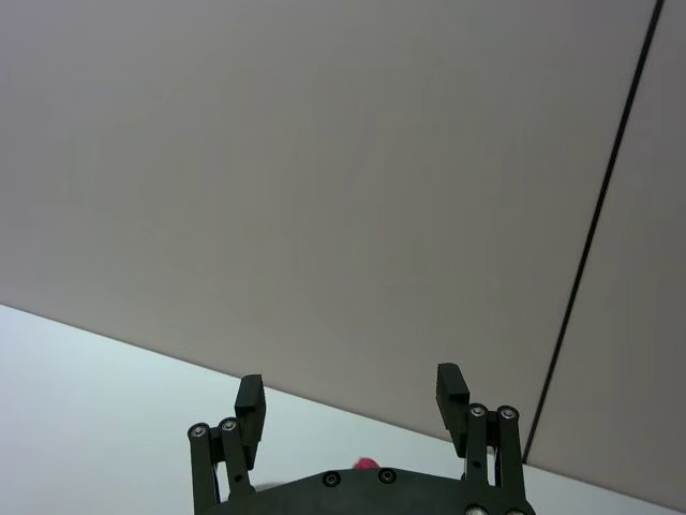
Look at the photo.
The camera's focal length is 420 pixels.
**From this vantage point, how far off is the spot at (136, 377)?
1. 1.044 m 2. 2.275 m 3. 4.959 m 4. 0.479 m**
4

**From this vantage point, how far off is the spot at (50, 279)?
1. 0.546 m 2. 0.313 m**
1

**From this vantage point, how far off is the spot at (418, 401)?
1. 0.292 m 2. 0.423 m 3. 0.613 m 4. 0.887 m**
2

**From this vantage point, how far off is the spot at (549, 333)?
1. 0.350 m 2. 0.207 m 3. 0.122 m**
1

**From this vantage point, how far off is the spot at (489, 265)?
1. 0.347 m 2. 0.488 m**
1

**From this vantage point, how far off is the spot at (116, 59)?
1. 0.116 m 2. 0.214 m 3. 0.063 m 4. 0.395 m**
4

